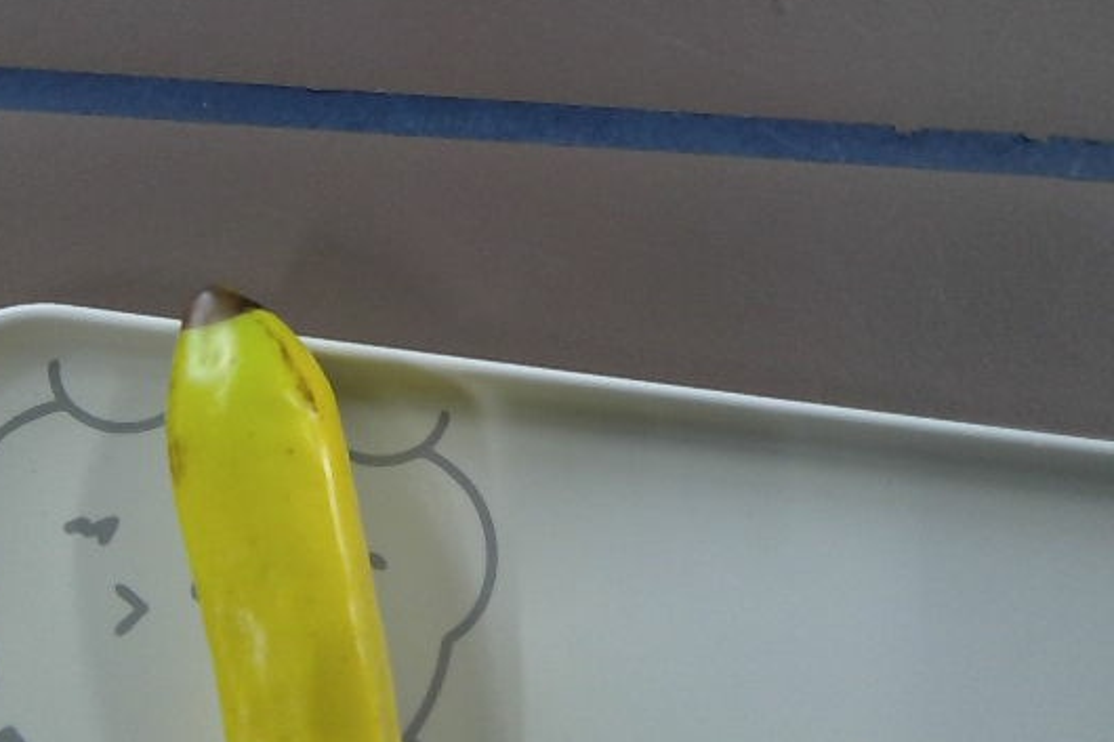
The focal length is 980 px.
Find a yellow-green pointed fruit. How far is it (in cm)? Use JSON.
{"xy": [261, 476], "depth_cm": 17.2}
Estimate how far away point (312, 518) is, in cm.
17.2
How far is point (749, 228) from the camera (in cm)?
22.1
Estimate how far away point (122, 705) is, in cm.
19.9
